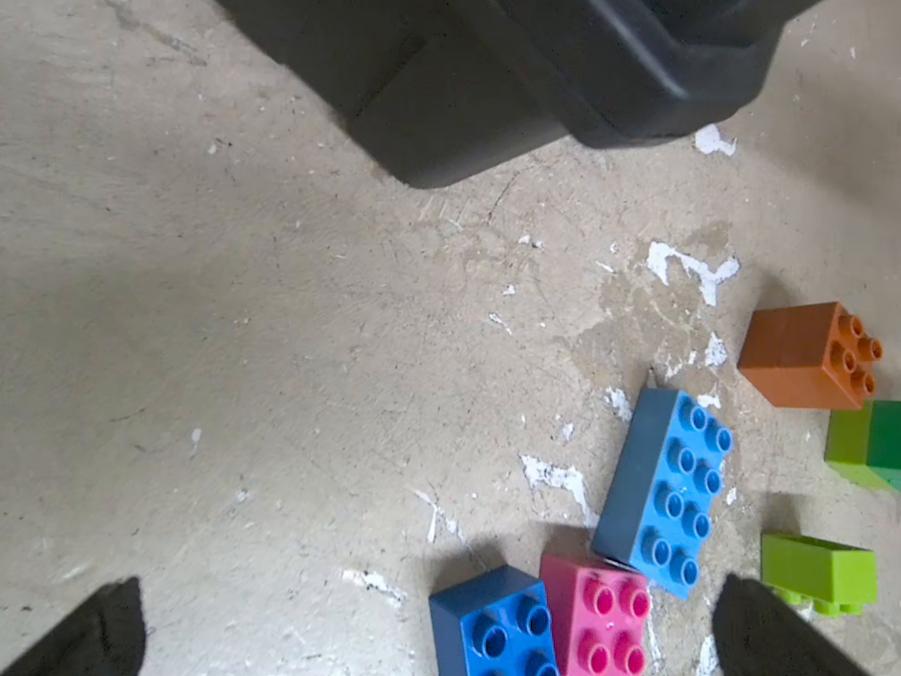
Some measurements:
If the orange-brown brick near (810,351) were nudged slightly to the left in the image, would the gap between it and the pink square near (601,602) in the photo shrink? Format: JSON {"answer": "yes"}
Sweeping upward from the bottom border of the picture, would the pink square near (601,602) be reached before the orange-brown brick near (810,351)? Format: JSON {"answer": "yes"}
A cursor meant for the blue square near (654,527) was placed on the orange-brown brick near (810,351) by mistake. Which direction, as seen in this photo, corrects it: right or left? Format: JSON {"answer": "left"}
